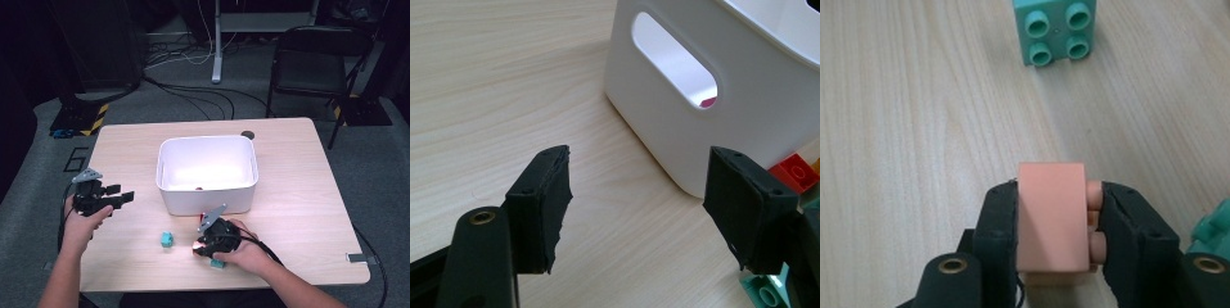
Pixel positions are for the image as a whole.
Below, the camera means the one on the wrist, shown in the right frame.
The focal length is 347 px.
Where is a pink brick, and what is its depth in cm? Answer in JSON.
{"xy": [1054, 216], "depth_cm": 9.4}
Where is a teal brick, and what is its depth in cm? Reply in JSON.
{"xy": [1054, 26], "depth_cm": 13.7}
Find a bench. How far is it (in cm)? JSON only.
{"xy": [900, 116], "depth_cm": 15.3}
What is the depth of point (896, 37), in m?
0.172
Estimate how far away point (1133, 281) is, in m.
0.074
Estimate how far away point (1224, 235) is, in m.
0.089
